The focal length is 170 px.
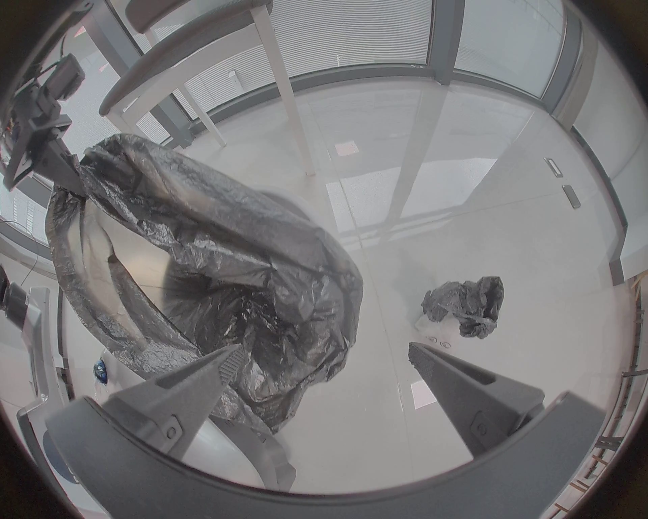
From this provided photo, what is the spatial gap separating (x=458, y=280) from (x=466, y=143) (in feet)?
1.700

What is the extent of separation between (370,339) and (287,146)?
63.7 centimetres

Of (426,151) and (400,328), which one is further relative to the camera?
(426,151)

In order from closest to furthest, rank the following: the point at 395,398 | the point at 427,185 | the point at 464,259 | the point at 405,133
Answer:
the point at 395,398 < the point at 464,259 < the point at 427,185 < the point at 405,133

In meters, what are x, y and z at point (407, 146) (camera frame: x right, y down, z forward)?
(0.271, -0.362, 0.467)

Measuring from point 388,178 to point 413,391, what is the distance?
1.716ft

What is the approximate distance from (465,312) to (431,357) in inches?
8.43

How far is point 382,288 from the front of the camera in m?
0.362

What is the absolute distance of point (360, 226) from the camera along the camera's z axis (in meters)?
0.412

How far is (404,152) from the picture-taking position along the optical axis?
0.461 meters

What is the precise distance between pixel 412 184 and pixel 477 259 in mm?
257

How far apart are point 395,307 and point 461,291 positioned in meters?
0.145

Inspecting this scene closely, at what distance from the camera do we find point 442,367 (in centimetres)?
6.0

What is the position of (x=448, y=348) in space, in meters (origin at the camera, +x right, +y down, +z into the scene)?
(0.265, 0.189, 0.296)

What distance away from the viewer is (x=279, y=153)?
1.756 ft

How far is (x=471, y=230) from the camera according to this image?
0.362 metres

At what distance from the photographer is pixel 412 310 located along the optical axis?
33.7cm

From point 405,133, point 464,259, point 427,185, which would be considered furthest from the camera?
point 405,133

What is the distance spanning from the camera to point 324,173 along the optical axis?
0.477 meters

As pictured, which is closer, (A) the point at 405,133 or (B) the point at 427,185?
(B) the point at 427,185

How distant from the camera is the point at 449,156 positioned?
436mm

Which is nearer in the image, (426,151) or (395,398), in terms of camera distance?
(395,398)

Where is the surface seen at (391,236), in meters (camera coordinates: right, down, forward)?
(0.159, -0.055, 0.392)
